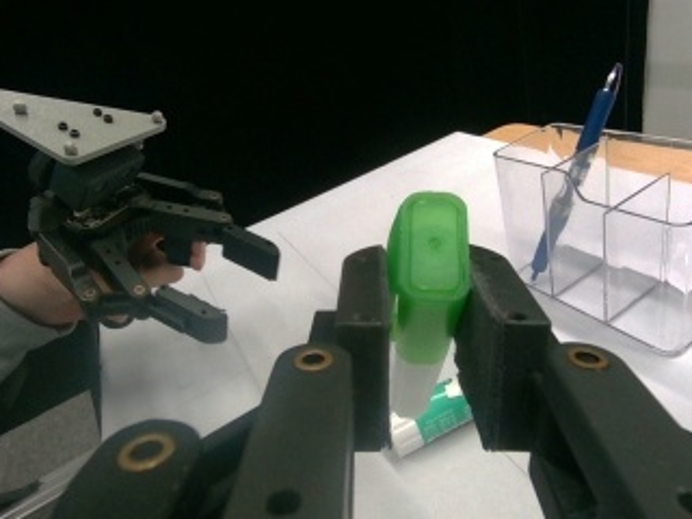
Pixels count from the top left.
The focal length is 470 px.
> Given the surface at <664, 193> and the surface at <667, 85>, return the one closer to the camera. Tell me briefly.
The surface at <664, 193>, I think.
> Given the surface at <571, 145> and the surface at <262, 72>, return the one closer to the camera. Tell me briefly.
The surface at <571, 145>, I think.
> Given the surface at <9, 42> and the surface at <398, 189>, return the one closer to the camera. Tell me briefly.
The surface at <398, 189>, I think.
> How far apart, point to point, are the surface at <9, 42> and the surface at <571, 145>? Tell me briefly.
The distance is about 1.018 m.
